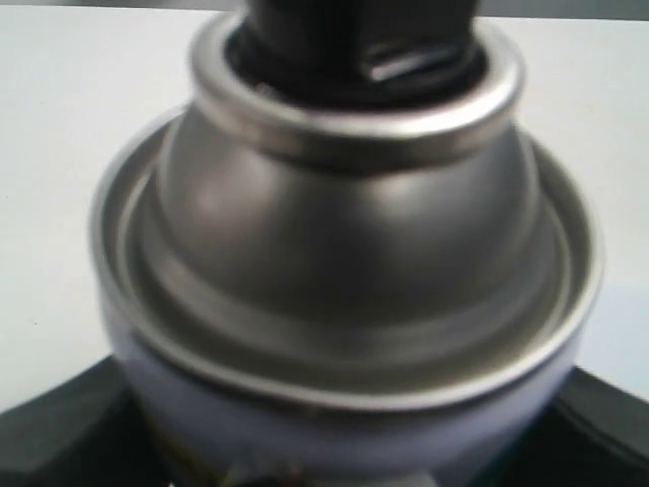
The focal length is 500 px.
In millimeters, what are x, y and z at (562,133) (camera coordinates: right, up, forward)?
(148, 54, 312)

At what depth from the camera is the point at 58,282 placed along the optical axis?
0.713ft

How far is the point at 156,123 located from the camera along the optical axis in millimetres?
299

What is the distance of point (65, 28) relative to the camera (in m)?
0.390

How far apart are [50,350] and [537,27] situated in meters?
0.419

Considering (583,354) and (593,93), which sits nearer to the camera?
(583,354)

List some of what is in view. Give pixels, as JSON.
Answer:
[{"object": "black nozzle", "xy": [355, 42]}, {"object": "blurred silver dome", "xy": [355, 233]}]

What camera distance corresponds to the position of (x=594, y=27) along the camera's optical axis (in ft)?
1.405

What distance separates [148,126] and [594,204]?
252mm

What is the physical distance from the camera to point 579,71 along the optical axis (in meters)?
0.372

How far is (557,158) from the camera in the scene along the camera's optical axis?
0.288 m

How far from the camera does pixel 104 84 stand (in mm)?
333

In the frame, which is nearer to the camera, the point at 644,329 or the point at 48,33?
the point at 644,329

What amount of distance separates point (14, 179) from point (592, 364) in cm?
28.5

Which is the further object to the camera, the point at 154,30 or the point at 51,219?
the point at 154,30

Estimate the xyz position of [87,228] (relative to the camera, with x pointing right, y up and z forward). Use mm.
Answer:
(-111, -4, 237)

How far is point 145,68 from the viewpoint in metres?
0.350

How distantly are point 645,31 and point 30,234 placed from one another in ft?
1.581
